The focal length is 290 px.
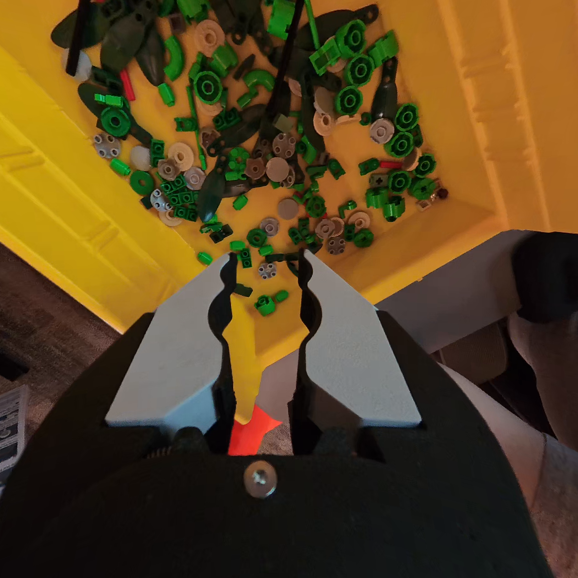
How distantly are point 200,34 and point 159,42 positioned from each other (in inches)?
0.92

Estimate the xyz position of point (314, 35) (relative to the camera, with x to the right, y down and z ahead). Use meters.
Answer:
(0.013, -0.144, 0.159)

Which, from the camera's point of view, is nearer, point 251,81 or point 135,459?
point 135,459

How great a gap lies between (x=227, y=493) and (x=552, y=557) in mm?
265

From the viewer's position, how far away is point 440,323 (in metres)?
0.301

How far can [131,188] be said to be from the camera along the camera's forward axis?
7.34 inches

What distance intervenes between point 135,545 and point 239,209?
0.187 m

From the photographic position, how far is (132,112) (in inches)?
6.59

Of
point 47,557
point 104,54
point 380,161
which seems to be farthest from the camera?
point 380,161

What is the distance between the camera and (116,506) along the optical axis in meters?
0.046

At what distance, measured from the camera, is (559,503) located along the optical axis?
0.685 feet

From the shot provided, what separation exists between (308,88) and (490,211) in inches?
5.50

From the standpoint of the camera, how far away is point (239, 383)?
0.625 ft

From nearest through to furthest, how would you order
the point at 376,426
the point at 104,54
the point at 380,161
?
1. the point at 376,426
2. the point at 104,54
3. the point at 380,161

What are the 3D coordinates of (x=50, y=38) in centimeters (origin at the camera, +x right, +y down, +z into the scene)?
(-13.0, -13.6, 14.2)

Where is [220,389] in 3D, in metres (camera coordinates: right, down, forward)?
(-0.018, 0.025, 0.071)

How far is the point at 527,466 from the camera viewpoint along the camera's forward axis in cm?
22.0

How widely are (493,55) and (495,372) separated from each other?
0.500 m

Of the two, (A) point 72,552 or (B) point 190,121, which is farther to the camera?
(B) point 190,121

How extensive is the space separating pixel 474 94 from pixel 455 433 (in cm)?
16.3

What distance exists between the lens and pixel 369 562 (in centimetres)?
4.3

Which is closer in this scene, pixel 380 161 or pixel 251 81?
pixel 251 81

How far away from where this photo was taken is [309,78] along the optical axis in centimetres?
16.7
